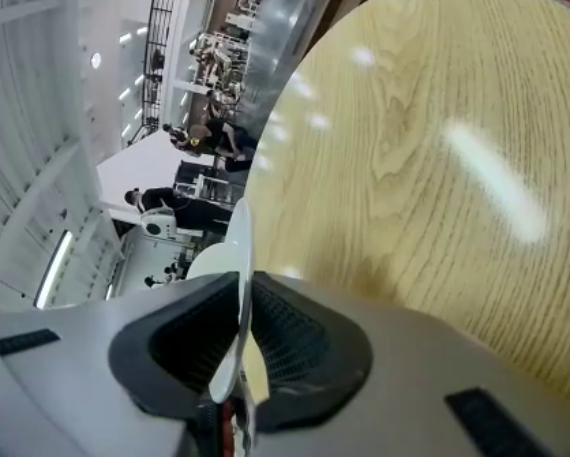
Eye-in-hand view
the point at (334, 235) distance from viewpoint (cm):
20.9
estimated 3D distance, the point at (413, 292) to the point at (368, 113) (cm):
15.2
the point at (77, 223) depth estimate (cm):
254.5
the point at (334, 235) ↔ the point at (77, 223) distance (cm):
428.6
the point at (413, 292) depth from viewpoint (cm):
13.3
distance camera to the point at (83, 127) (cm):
169.8
